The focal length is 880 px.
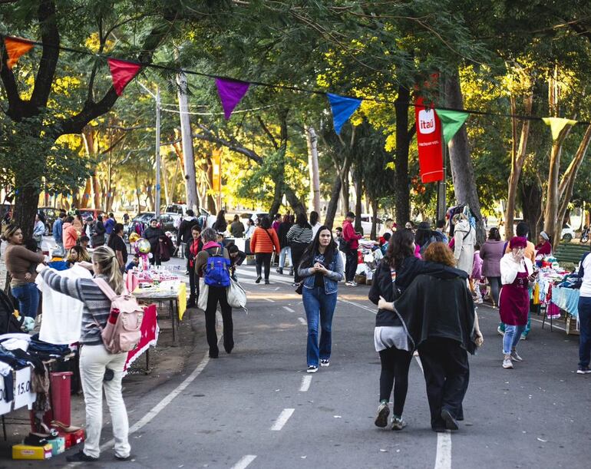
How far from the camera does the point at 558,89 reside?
32.2 meters

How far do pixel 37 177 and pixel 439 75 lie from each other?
10.1 meters

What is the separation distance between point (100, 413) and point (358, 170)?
43.1 meters

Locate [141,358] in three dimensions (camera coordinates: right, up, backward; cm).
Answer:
(-235, -190, -1343)

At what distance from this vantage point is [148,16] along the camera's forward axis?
1731 cm

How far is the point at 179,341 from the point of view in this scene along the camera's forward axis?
1521 centimetres

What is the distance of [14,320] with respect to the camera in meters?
8.97

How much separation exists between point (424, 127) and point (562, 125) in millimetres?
8037

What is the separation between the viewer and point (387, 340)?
329 inches

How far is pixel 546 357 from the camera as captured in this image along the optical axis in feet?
43.9

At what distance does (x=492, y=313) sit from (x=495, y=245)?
156 cm

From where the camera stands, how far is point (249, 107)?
38.3 metres

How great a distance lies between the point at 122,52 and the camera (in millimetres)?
17156

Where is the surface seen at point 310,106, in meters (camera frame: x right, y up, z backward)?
(0.57, 4.89, -33.56)

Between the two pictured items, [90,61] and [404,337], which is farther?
[90,61]

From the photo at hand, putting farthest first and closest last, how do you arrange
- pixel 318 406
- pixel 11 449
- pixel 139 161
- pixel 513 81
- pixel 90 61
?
pixel 139 161 → pixel 513 81 → pixel 90 61 → pixel 318 406 → pixel 11 449

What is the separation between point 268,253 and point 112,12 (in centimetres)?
1074

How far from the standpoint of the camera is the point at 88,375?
7457mm

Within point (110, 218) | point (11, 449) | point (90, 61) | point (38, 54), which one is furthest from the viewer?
point (110, 218)

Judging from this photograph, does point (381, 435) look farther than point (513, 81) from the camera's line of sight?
No

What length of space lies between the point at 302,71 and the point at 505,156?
18905 mm

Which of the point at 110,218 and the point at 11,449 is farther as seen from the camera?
the point at 110,218

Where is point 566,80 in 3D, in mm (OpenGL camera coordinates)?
(9598, 5473, -31234)
